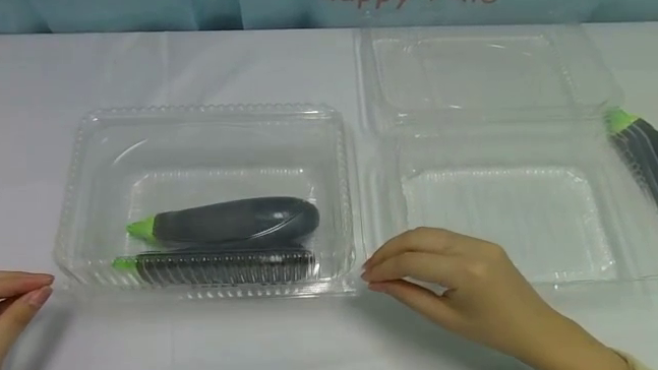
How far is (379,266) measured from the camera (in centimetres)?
30.7

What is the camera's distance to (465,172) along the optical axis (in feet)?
1.517

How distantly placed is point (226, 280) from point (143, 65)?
0.278 metres

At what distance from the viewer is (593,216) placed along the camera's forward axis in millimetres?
446

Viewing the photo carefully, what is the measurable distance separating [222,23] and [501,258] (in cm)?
40.7

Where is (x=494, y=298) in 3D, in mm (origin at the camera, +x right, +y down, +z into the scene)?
(94, 73, 269)

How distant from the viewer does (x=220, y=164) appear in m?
0.446

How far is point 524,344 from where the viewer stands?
0.276m

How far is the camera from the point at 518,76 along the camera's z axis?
52.9 centimetres

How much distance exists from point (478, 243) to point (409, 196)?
16.1 cm

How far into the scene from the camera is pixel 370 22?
0.522 metres

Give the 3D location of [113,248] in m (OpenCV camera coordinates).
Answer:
(-0.185, 0.060, 0.390)

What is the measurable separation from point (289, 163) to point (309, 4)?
20.2 cm

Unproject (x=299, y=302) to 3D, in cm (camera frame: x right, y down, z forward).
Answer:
(-2.5, 11.1, 39.1)

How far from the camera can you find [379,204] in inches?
17.38

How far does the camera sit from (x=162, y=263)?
39.3 cm

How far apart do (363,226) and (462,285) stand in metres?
0.168
